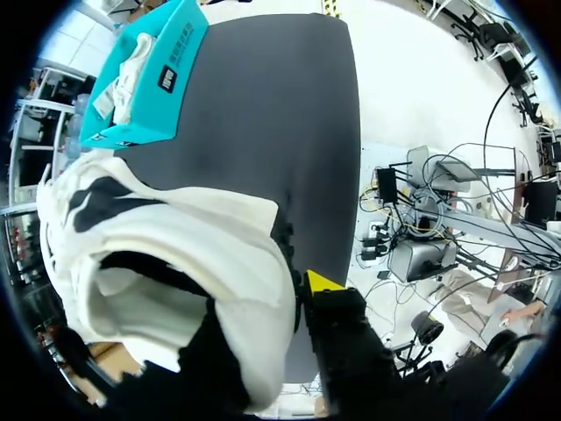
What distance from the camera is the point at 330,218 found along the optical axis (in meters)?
0.36

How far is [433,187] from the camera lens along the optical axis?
71.8 cm

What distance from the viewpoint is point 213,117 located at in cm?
34.8

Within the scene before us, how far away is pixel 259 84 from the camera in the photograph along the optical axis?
33.4 cm

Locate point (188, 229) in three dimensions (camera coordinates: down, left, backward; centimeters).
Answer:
(1.0, 4.4, -7.6)

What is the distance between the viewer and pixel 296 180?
1.158ft

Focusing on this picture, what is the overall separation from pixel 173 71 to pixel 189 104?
0.10m

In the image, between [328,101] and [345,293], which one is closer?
[345,293]

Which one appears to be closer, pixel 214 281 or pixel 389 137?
pixel 214 281

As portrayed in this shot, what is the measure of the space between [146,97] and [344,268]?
539mm

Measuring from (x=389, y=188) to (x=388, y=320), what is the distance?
113.2 cm

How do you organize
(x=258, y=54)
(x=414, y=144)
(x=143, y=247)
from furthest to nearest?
1. (x=414, y=144)
2. (x=258, y=54)
3. (x=143, y=247)

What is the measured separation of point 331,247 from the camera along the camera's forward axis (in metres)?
0.36

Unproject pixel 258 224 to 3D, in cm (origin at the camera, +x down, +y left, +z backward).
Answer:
(1.1, 1.6, -11.6)

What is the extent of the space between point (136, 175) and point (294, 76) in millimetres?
469

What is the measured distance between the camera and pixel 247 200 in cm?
12.7

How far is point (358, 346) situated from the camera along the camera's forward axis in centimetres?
4.9

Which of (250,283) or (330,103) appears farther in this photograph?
(330,103)

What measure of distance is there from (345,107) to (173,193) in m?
0.36

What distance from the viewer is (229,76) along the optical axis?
33.5 cm

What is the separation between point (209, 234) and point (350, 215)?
1.053ft

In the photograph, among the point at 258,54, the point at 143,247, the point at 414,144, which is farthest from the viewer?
the point at 414,144

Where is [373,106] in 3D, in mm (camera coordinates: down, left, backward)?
(-661, -592, -983)
